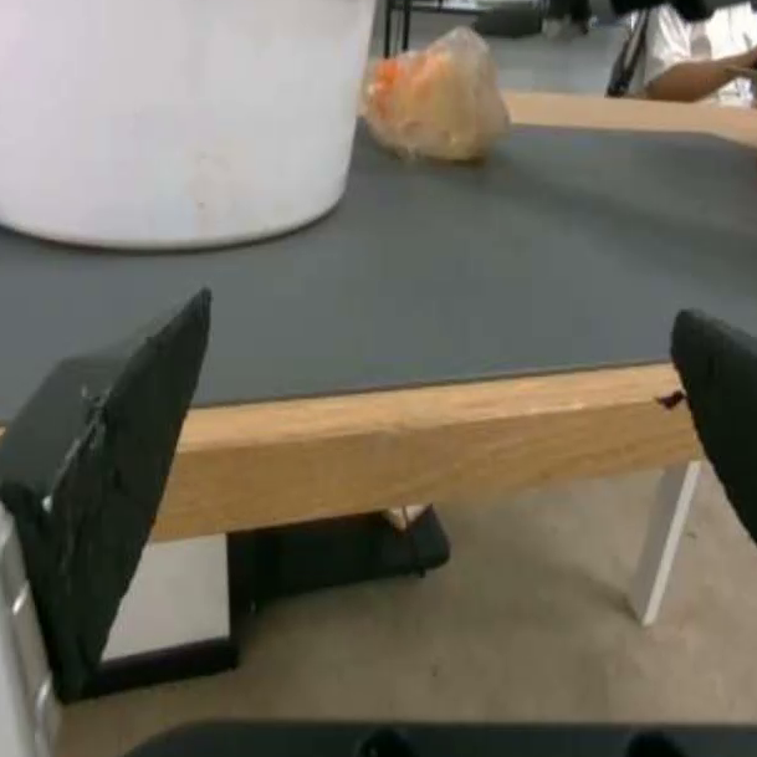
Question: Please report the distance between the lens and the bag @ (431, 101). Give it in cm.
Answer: 41.9 cm

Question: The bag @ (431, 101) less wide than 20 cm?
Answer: yes

